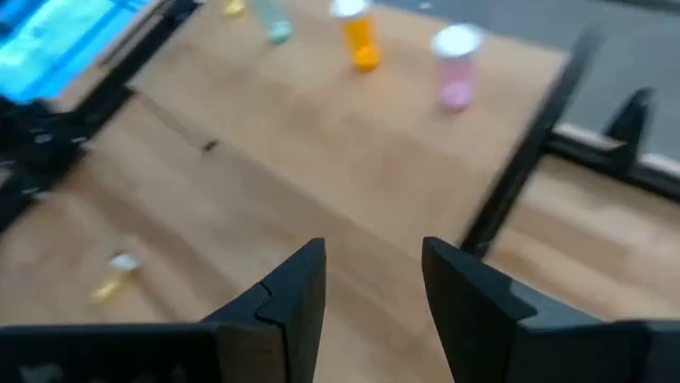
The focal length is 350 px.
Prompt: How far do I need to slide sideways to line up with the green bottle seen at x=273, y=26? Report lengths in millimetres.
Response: left by 86 millimetres

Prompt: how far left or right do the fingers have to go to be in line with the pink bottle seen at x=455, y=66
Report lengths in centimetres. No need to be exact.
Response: right by 6 centimetres

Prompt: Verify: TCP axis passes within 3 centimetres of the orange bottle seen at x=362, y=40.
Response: no

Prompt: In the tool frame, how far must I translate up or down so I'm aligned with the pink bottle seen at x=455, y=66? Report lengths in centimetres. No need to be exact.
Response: up by 5 centimetres

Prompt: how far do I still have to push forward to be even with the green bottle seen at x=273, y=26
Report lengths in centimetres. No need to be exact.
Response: 29 centimetres

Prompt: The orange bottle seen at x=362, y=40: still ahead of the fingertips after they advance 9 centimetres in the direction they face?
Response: yes

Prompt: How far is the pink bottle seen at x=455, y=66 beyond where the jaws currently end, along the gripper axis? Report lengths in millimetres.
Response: 144 millimetres

